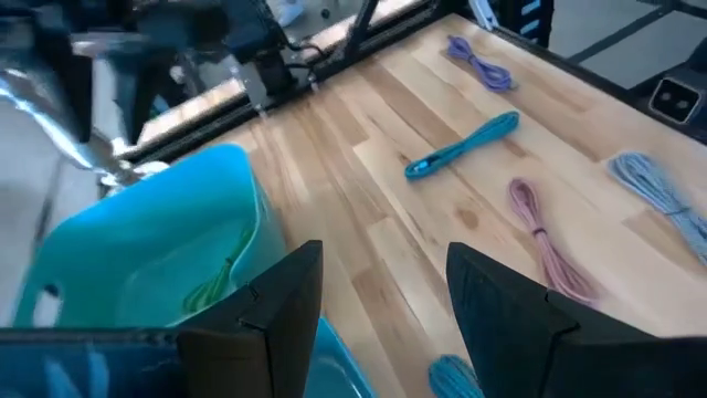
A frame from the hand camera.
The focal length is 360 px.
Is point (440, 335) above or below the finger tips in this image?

below

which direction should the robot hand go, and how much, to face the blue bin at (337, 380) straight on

29 millimeters left; 223 millimeters down

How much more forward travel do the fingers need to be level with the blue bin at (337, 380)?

about 167 millimeters

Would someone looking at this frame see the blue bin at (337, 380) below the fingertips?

yes

